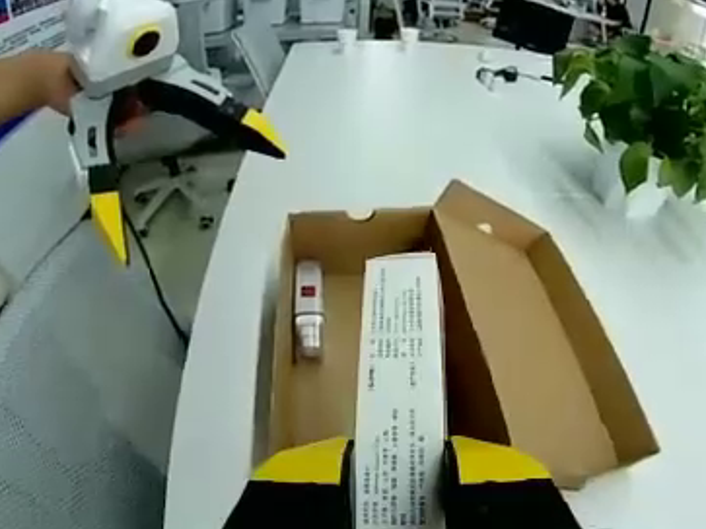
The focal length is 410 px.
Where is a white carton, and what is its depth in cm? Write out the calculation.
Position in the image: (401, 393)
Opposite edges: (356, 418), (444, 418)
Size in the image = 444 - 356 = 88 px
True size ≈ 2.7 cm
Distance = focal length * true size / size in the image = 410 * 2.7 / 88 = 12.6 cm
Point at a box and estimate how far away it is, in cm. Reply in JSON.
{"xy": [539, 384], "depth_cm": 31.4}
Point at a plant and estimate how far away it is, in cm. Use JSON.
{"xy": [660, 104], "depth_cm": 45.1}
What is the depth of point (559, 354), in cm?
37.5
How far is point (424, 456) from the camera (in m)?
0.11
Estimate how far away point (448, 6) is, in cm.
445.7
